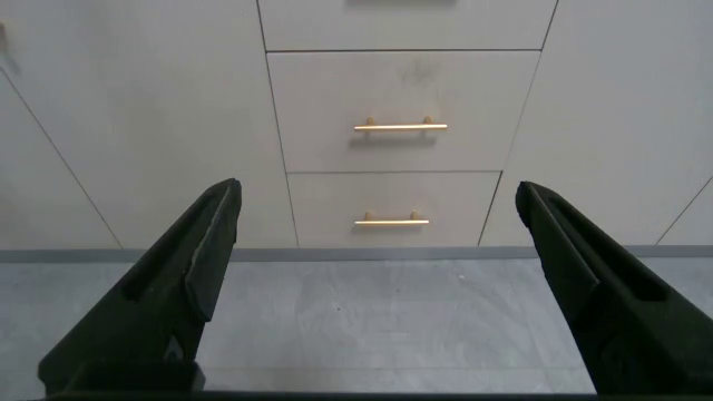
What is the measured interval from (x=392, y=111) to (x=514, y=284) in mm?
523

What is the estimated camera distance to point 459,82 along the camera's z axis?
0.545 meters

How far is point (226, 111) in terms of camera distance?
1.902 feet

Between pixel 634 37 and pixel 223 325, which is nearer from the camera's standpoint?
pixel 634 37

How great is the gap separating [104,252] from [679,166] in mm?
1252

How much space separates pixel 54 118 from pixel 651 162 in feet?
3.384

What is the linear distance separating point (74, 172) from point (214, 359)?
0.443 meters

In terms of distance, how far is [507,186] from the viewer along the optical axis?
0.684 metres

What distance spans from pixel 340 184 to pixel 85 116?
434mm

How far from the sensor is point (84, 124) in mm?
595

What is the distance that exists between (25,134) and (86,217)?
0.663 feet

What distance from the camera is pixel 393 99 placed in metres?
0.564

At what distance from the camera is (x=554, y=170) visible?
661mm

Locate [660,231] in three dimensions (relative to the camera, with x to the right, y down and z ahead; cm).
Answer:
(66.4, 6.5, 78.1)

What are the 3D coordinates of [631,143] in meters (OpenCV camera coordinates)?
(0.479, -0.100, 0.623)

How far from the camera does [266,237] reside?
784 mm

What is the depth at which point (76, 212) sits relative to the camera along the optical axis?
734 millimetres

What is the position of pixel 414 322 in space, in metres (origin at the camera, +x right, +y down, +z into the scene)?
(0.129, 0.259, 0.773)

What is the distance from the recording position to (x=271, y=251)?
0.882 metres

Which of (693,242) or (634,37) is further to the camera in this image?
(693,242)

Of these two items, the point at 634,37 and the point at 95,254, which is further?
the point at 95,254
